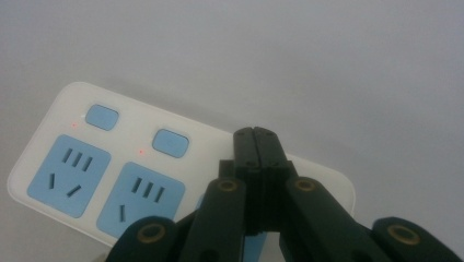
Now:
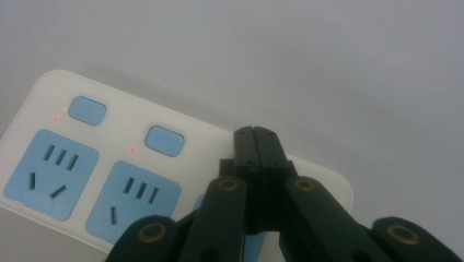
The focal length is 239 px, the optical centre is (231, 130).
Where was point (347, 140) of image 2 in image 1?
[352, 143]
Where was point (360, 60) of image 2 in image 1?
[362, 65]
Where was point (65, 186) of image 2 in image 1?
[80, 186]
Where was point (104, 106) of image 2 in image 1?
[116, 112]
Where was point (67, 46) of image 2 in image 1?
[88, 63]
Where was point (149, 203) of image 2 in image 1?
[155, 202]
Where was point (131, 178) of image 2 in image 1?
[139, 178]
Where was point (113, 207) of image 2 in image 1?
[122, 206]
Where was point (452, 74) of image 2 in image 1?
[460, 75]
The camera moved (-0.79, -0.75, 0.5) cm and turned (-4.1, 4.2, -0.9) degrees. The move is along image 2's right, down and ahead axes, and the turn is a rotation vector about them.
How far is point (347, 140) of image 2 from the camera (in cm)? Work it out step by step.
Same point in image 1: (352, 143)
Lens distortion: small
Corrected for the turn = (352, 143) rotated by (4.1, -4.2, 0.9) degrees = (330, 127)
Disparity in x = 330 - 347 = -17 px
Pixels from centre = 330 - 231 = 99 px
Depth = (focal length * move right - pixels from centre * move ahead) / disparity = (239 * (-0.79) - 99 * 0.5) / (-17) = (-188.81 - 49.5) / (-17) = -238.31 / (-17) = 14.0 cm
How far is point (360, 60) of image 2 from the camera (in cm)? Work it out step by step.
Same point in image 1: (362, 65)
Lens distortion: small
Corrected for the turn = (362, 65) rotated by (4.1, -4.2, 0.9) degrees = (344, 51)
Disparity in x = 344 - 360 = -16 px
Pixels from centre = 344 - 231 = 113 px
Depth = (focal length * move right - pixels from centre * move ahead) / disparity = (239 * (-0.79) - 113 * 0.5) / (-16) = (-188.81 - 56.5) / (-16) = -245.31 / (-16) = 15.3 cm
